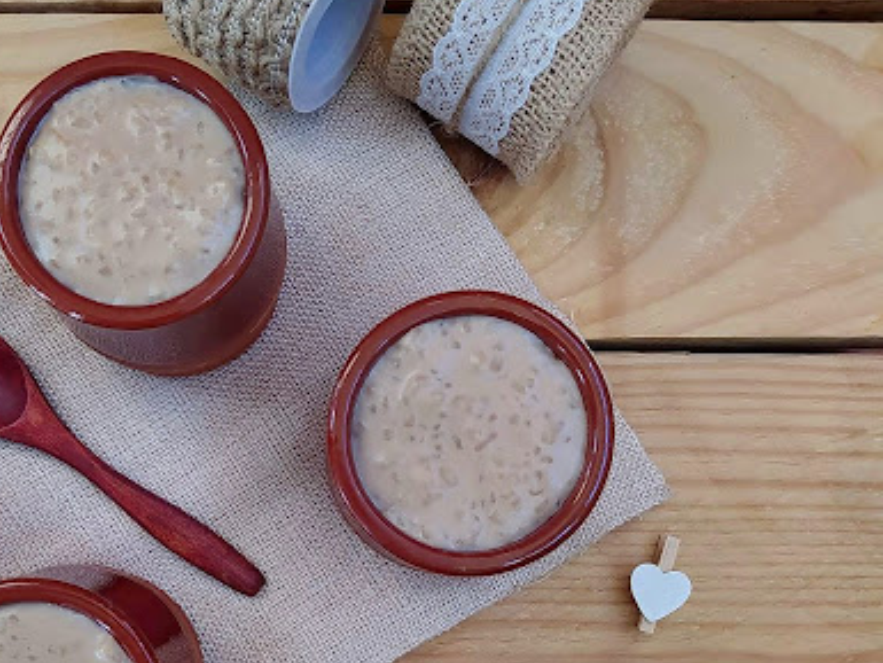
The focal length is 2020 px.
the clay cup with rice pudding located at 143,209 distance to camera - 533 millimeters
the creamy dessert located at 469,432 distance to camera - 538 millimeters
the wooden spoon located at 26,418 distance to camera - 589 millimeters
the burlap ribbon roll located at 514,30 distance to camera - 552 millimeters
the terracotta cup located at 191,310 distance to camera - 521 millimeters
the clay cup with rice pudding located at 143,209 measured width - 73 millimeters
the creamy dessert located at 469,432 ↔ the burlap ribbon roll located at 514,30 distance - 112 millimeters
